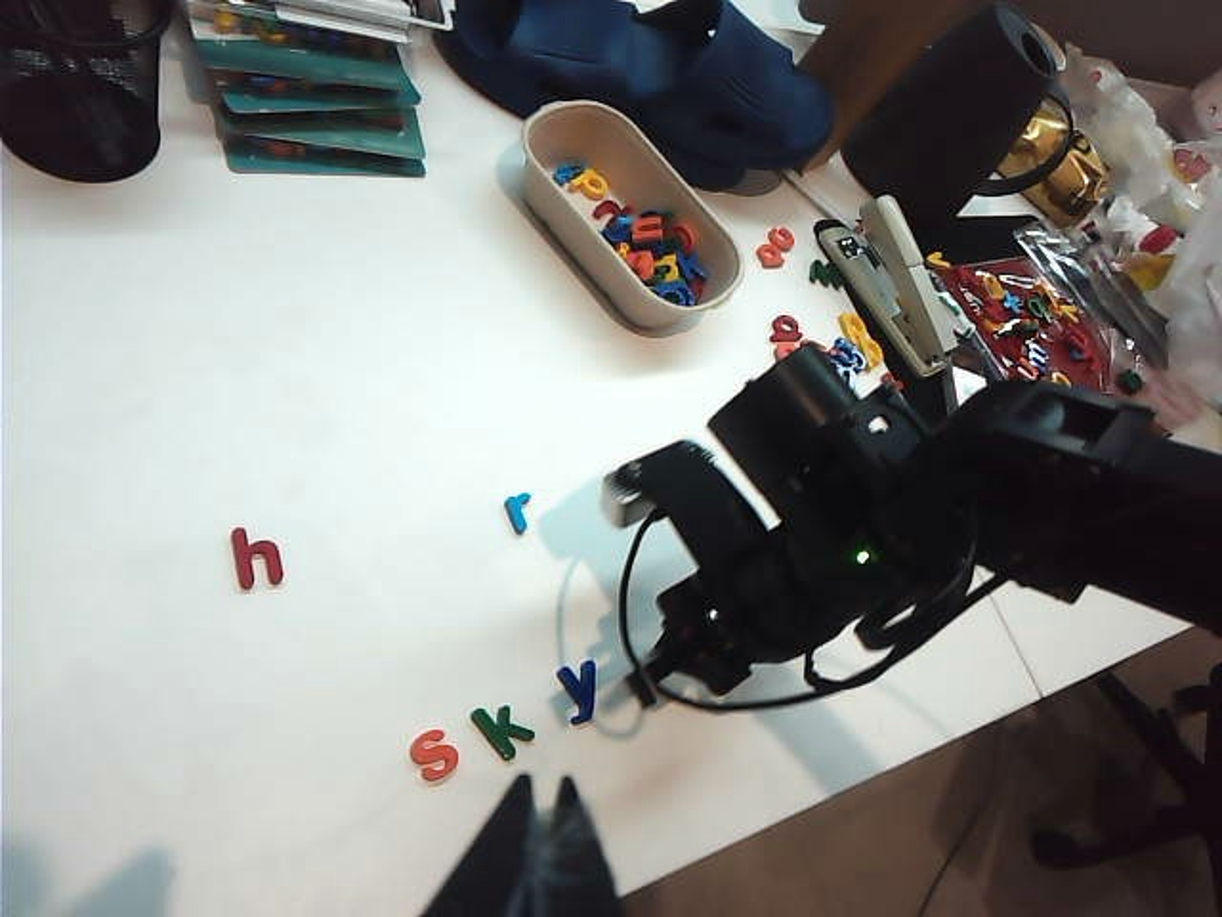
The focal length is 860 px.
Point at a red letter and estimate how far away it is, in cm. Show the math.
Location: (440, 759)
Edge pixels: (420, 734), (447, 774)
Apparent size = √((447 − 420)² + (774 − 734)²) = 48 px
Physical size ≈ 2.4 cm
Distance from the camera = focal length × physical size ÷ apparent size = 860 × 2.4 ÷ 48 = 43.0 cm
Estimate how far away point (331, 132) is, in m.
0.577
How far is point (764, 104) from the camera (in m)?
0.691
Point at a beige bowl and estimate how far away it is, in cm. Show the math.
Location: (566, 132)
Edge pixels: (536, 111), (706, 310)
Apparent size = √((706 − 536)² + (310 − 111)²) = 262 px
Physical size ≈ 18.7 cm
Distance from the camera = focal length × physical size ÷ apparent size = 860 × 18.7 ÷ 262 = 61.4 cm
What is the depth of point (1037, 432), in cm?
30.0
